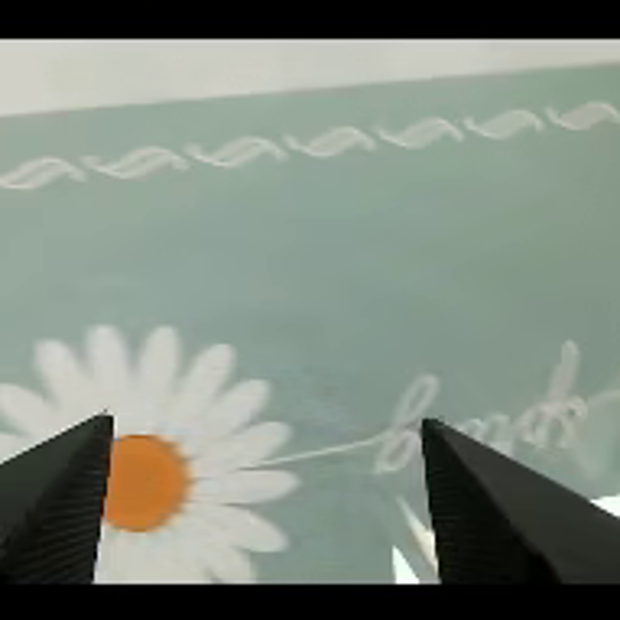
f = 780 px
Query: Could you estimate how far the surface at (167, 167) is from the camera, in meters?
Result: roughly 0.268m
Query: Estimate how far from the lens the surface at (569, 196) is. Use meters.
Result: roughly 0.318m
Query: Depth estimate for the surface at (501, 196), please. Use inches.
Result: roughly 12.2in
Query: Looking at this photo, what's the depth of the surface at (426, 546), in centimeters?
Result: roughly 32.9cm
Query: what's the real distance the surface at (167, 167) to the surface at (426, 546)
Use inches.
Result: roughly 7.4in
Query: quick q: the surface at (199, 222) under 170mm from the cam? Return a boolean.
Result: false
